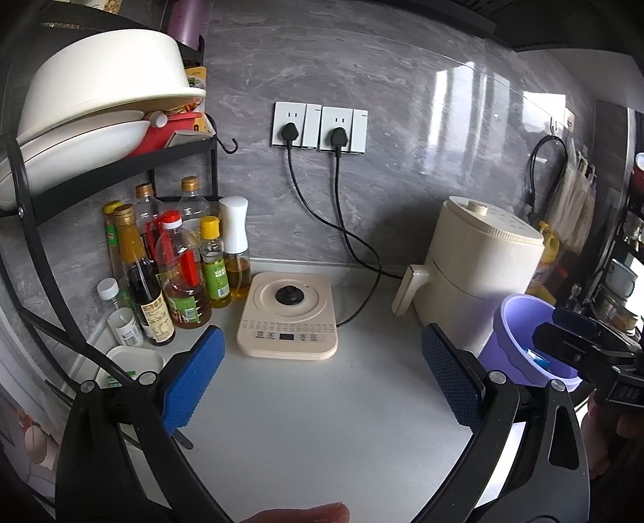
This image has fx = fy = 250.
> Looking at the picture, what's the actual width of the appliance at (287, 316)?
17.0 centimeters
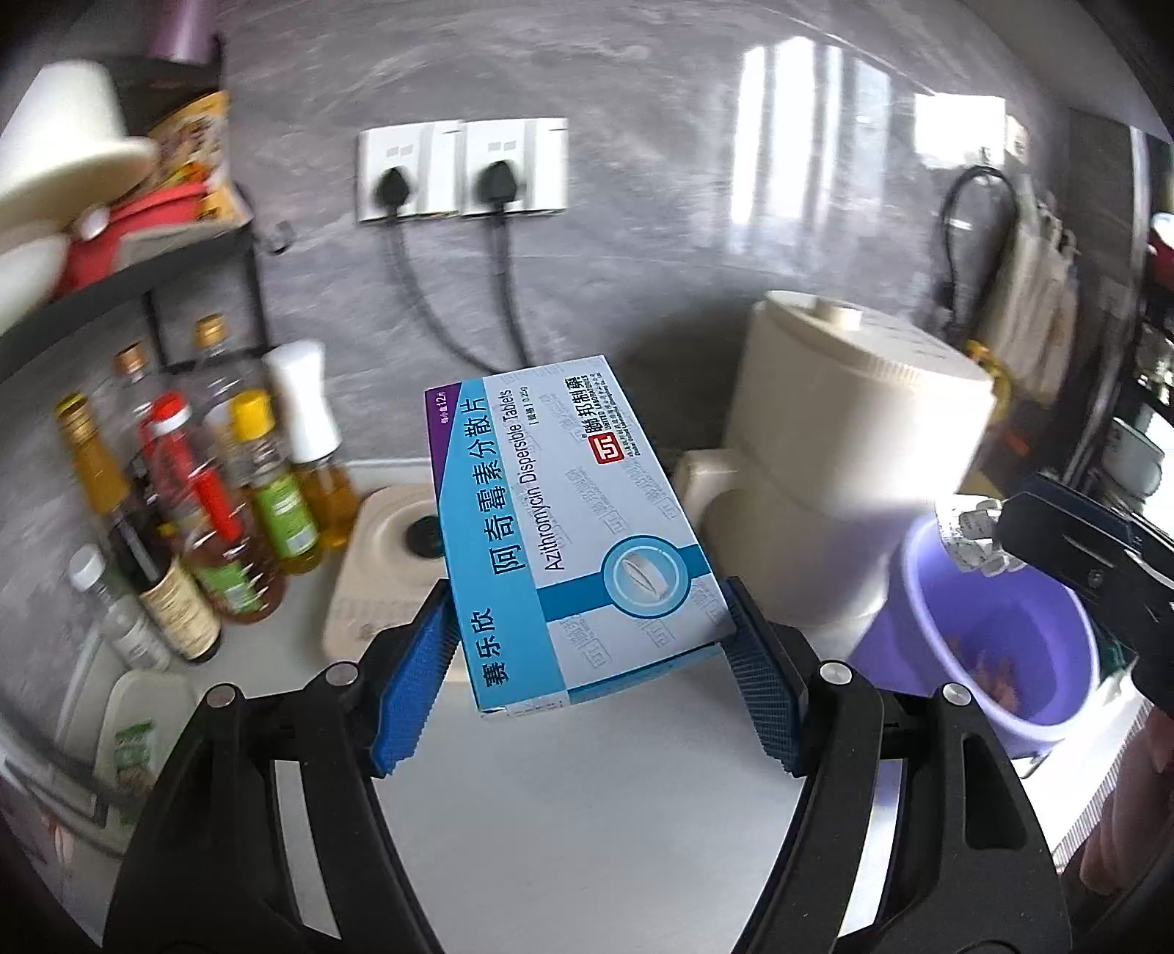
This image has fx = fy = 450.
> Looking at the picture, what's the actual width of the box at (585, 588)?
6.0 centimeters
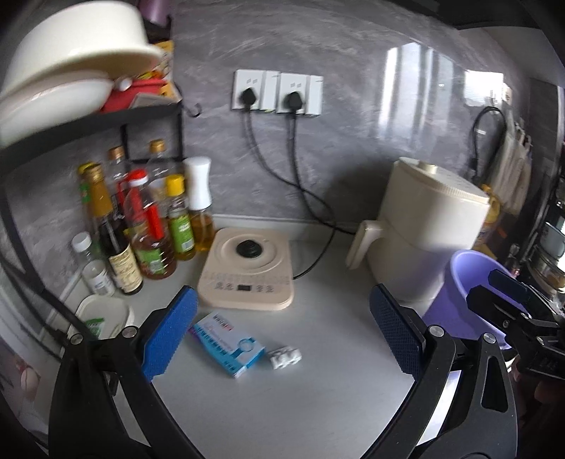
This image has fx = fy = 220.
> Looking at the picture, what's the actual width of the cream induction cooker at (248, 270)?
17.1 centimeters
